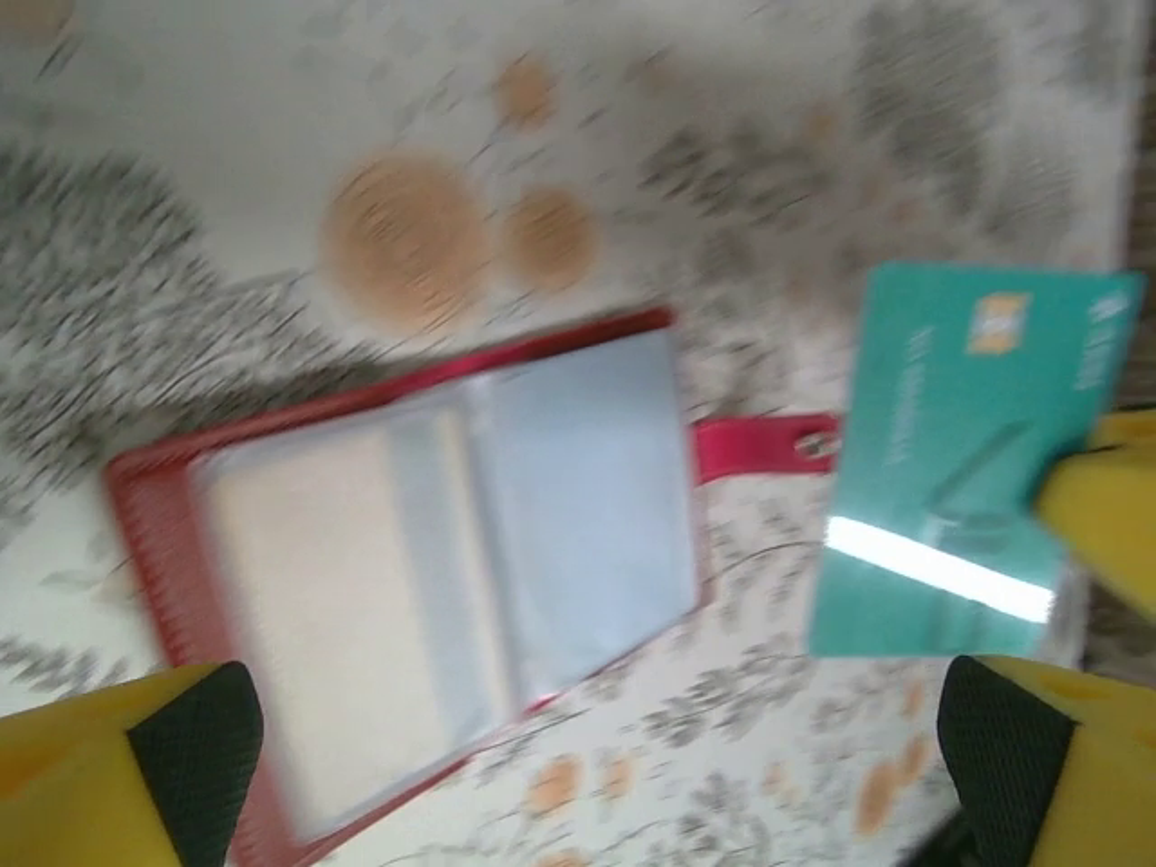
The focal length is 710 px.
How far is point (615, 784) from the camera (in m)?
0.232
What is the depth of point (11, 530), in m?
0.123
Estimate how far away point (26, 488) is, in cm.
12.4
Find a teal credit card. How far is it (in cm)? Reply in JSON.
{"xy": [985, 371], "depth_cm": 13.8}
